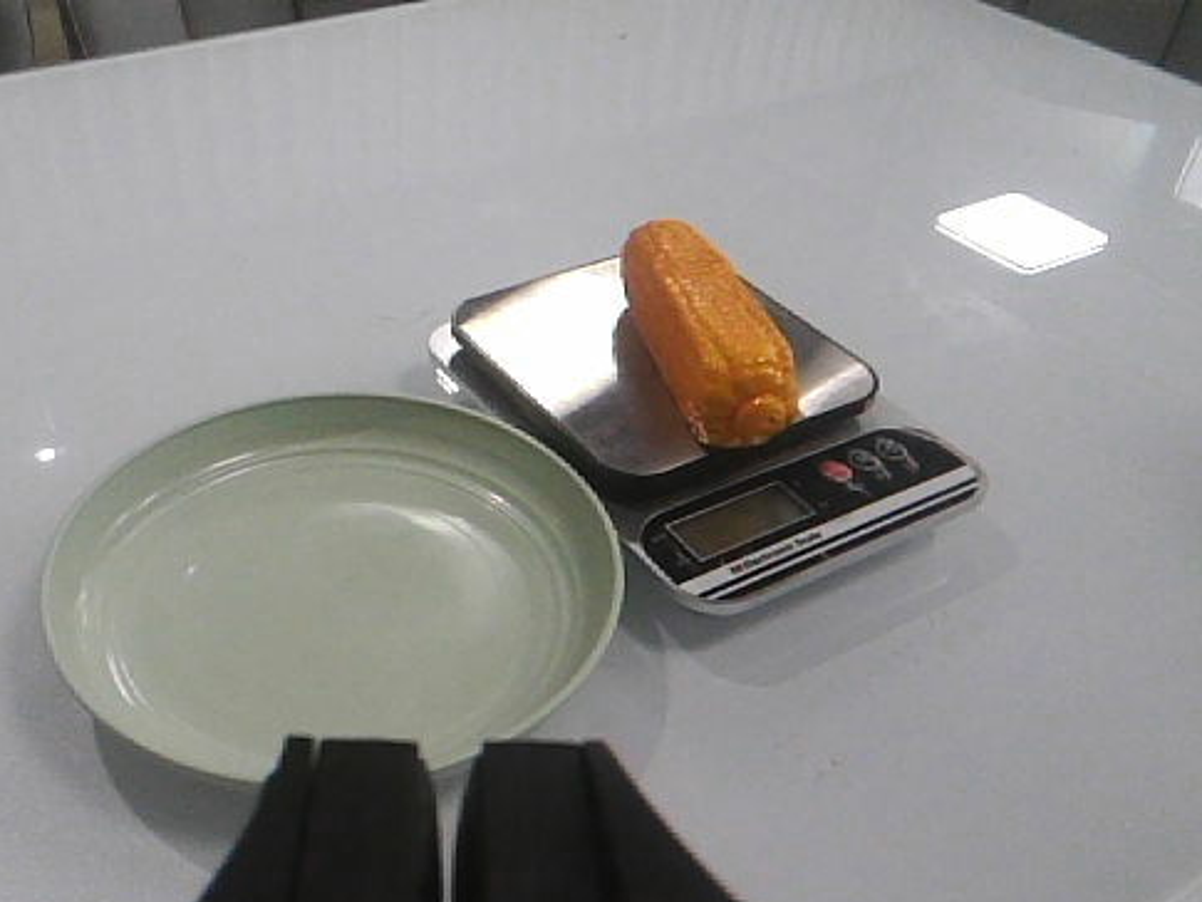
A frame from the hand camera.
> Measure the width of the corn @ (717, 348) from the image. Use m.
approximately 0.044 metres
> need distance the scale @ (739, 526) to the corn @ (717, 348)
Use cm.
approximately 6.5 centimetres
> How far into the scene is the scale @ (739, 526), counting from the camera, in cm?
approximately 44.3 centimetres
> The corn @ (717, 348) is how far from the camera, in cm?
approximately 43.9 centimetres
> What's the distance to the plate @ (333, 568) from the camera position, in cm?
approximately 44.8 centimetres
